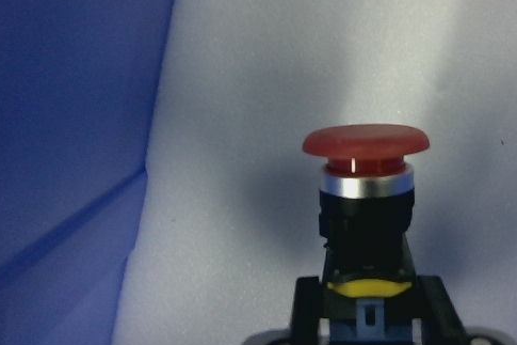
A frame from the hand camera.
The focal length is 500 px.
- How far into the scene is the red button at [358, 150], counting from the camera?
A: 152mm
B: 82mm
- A
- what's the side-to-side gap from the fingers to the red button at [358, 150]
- 3mm left.
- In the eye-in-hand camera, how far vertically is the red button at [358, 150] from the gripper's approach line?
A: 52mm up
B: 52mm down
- A
